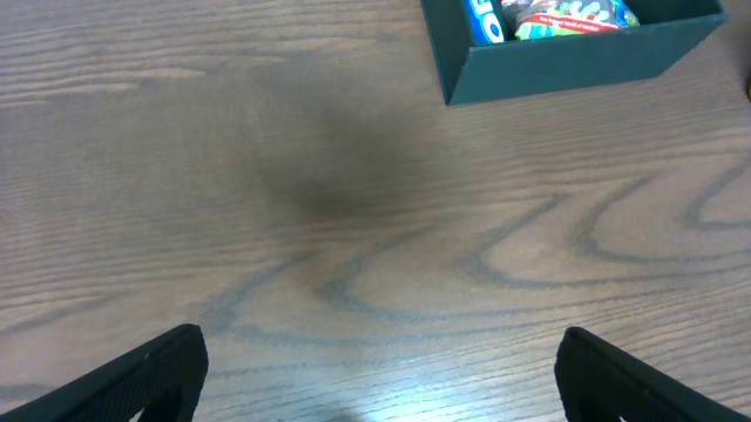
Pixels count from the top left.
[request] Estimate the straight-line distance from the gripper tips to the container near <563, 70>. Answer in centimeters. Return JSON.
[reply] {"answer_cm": 31.0}
